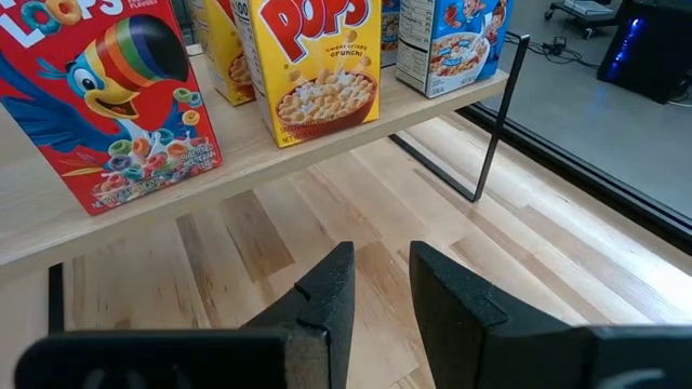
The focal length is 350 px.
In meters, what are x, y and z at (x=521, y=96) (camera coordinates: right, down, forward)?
(1.124, -0.654, 2.326)

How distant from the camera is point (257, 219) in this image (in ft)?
1.238

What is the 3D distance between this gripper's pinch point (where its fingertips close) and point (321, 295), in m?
0.043

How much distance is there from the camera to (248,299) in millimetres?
309

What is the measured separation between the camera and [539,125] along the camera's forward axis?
2.069 m

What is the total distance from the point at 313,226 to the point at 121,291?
0.609ft

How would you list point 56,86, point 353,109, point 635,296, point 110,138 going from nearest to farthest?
point 56,86, point 110,138, point 353,109, point 635,296

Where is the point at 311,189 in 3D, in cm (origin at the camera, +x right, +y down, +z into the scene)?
(-4.8, -0.6, 41.3)

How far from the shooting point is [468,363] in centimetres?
6.4

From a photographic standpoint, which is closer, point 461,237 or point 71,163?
point 71,163

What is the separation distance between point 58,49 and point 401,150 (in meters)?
0.377

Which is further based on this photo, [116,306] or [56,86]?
[116,306]

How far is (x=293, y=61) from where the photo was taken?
0.619 feet

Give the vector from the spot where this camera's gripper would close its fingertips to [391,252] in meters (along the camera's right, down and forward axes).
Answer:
(0.028, 0.038, 0.236)

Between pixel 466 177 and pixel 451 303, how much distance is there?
0.373 meters

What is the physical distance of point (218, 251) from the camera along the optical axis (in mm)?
348

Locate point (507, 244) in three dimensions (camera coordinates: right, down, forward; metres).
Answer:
(0.154, 0.050, 0.348)

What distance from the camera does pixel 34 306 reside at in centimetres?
30.8

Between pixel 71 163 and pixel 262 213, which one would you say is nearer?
pixel 71 163

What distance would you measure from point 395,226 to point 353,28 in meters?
0.220

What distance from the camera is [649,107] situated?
220.8 cm

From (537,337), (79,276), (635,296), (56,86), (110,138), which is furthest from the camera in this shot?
(79,276)

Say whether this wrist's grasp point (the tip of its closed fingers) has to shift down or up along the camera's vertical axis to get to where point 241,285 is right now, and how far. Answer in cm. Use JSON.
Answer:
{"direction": "down", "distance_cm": 6.4}

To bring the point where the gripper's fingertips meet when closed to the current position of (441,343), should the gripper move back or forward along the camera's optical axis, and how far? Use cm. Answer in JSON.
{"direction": "back", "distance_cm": 3.2}

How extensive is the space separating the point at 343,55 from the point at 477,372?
0.180 metres

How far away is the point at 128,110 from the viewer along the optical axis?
162 mm

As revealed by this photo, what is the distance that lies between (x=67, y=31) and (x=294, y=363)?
16.5cm
